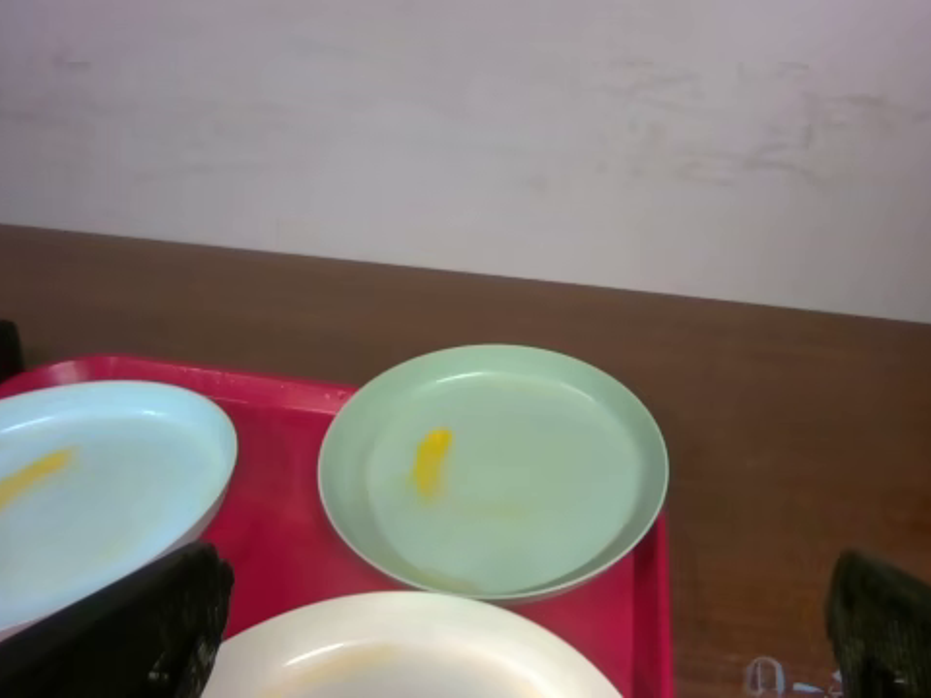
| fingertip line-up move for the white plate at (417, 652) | 43 millimeters left and 146 millimeters down. |
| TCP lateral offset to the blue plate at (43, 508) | 250 millimeters left. |
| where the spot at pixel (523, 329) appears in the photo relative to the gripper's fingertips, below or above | Above. |
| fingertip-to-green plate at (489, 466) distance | 269 millimeters. |
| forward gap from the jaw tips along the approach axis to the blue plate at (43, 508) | 185 millimeters. |
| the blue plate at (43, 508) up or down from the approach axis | Down. |
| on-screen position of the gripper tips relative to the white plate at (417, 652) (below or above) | Above. |
